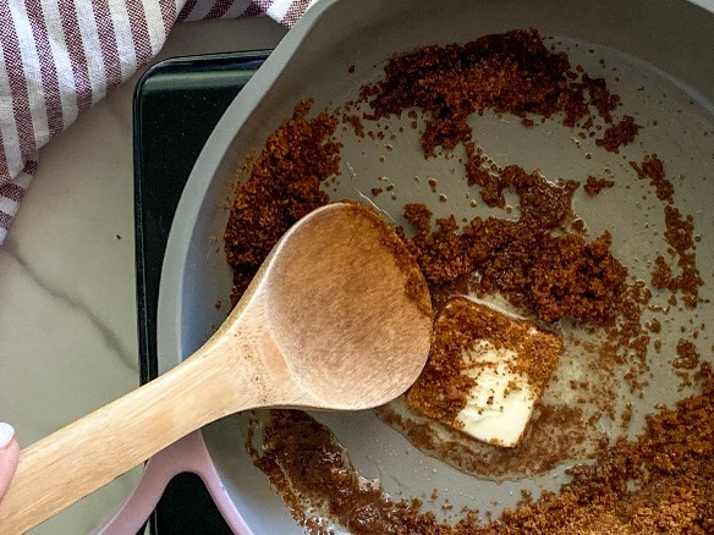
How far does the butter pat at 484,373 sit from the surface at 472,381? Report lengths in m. 0.005
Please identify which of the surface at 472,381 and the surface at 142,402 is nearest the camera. surface at 142,402
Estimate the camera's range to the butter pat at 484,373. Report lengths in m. 0.463
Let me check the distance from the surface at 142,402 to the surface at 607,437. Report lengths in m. 0.164
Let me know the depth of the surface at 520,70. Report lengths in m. 0.460
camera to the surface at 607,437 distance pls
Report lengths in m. 0.466
